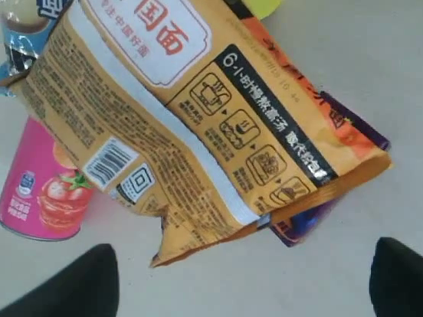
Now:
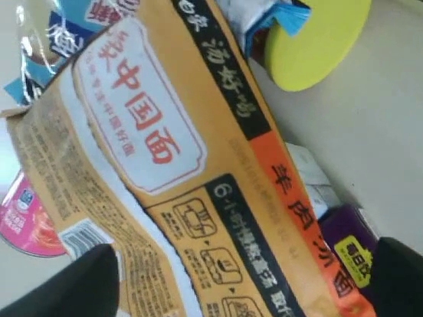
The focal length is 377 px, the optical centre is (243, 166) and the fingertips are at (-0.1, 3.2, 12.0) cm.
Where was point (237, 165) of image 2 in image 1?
[238, 36]
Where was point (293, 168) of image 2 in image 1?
[277, 44]
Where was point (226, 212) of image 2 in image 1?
[236, 77]
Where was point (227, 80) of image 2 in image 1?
out of view
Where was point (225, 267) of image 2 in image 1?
[243, 129]
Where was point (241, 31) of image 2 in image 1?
out of view
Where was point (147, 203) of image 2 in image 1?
[166, 99]
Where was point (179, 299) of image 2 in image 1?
[208, 181]
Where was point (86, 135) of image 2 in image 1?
[102, 51]
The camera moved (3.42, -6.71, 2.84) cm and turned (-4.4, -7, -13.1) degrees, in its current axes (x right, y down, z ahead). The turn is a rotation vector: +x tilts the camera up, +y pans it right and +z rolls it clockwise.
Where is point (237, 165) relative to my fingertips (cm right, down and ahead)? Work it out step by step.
Match in image 1: (238, 36)
Lens distortion: small
With the camera's turn undone = (238, 36) rotated by (4.4, 7, 13.1) degrees = (319, 9)
Disparity in y = 9 - 165 = -156 px
Pixels from centre = 9 - 166 = -157 px
Depth = (focal length * move down - pixels from centre * move ahead) / disparity = (377 * (-6.71) - (-157) * 2.84) / (-156) = (-2529.67 - (-445.88)) / (-156) = -2083.79 / (-156) = 13.4 cm
Right of the camera = (x - centre x) * depth / focal length = (237 - 243) * 13.4 / 377 = -0.2 cm
Down from the camera = (y - centre y) * depth / focal length = (165 - 166) * 13.4 / 377 = 0.0 cm
Offset = (right, down, depth) - fingertips = (-0.2, 0.0, 13.4) - (-0.1, 3.2, 12.0) = (-0.1, -3.2, 1.4) cm
Would closing now pinch that exact spot? no
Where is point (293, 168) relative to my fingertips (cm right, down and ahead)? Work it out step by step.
Match in image 1: (277, 44)
Lens distortion: small
With the camera's turn undone = (277, 44) rotated by (4.4, 7, 13.1) degrees = (357, 25)
Disparity in y = 25 - 168 = -143 px
Pixels from centre = 25 - 166 = -141 px
Depth = (focal length * move down - pixels from centre * move ahead) / disparity = (377 * (-6.71) - (-141) * 2.84) / (-143) = (-2529.67 - (-400.44)) / (-143) = -2129.23 / (-143) = 14.9 cm
Right of the camera = (x - centre x) * depth / focal length = (293 - 243) * 14.9 / 377 = 2.0 cm
Down from the camera = (y - centre y) * depth / focal length = (168 - 166) * 14.9 / 377 = 0.1 cm
Offset = (right, down, depth) - fingertips = (2.0, 0.1, 14.9) - (-0.1, 3.2, 12.0) = (2.1, -3.1, 2.9) cm
Would closing now pinch that exact spot? no
